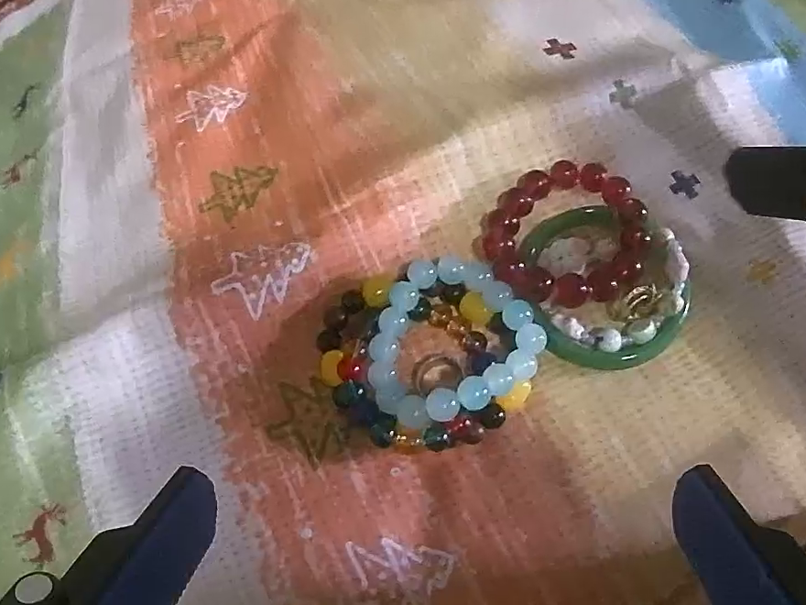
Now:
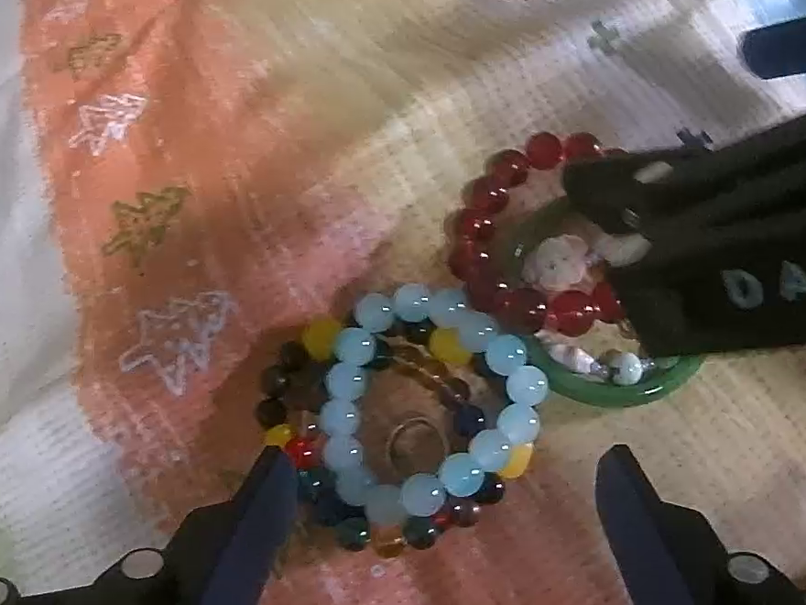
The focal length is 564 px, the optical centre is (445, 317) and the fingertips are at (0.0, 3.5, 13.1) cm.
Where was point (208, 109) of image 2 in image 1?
[301, 110]
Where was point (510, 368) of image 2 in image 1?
[519, 324]
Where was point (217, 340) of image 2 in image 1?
[295, 280]
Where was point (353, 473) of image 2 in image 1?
[389, 388]
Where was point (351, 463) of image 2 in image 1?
[389, 381]
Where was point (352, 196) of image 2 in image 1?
[414, 189]
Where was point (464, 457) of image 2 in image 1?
[477, 378]
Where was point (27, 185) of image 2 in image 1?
[132, 147]
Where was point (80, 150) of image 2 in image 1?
[185, 126]
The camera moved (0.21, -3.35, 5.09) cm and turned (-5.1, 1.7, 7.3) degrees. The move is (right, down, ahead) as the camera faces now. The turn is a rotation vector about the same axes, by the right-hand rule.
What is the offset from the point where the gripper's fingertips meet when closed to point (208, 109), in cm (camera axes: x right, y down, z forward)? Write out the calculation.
Match in image 1: (301, 110)
Lens distortion: too large to triangulate
Estimated depth ≈ 21.5 cm
Right of the camera ≈ -10.2 cm
Down from the camera ≈ -8.9 cm
From the fingertips = (right, down, depth) − fingertips = (-10.2, -8.9, 21.5) − (0.0, 3.5, 13.1) = (-10.2, -12.4, 8.4) cm
Is that point where the fingertips would close? no
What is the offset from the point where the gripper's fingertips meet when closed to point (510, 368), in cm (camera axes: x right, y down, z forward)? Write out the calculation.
Match in image 1: (519, 324)
Lens distortion: small
With the camera's turn undone = (519, 324) rotated by (5.1, -1.7, -7.3) degrees = (499, 265)
Disparity in y = 265 − 368 = -103 px
Pixels from centre = 265 − 317 = -52 px
Depth = (focal length × move down − pixels from centre × move ahead) ÷ disparity = (564 × (-3.35) − (-52) × 5.09) ÷ (-103) = (-1889.4 − (-264.68)) ÷ (-103) = -1624.72 ÷ (-103) = 15.8 cm
Right of the camera = (x − centre x) × depth ÷ focal length = (510 − 445) × 15.8 ÷ 564 = 1.8 cm
Down from the camera = (y − centre y) × depth ÷ focal length = (368 − 317) × 15.8 ÷ 564 = 1.4 cm
From the fingertips = (right, down, depth) − fingertips = (1.8, 1.4, 15.8) − (0.0, 3.5, 13.1) = (1.8, -2.1, 2.7) cm
Is that point where the fingertips would close? no
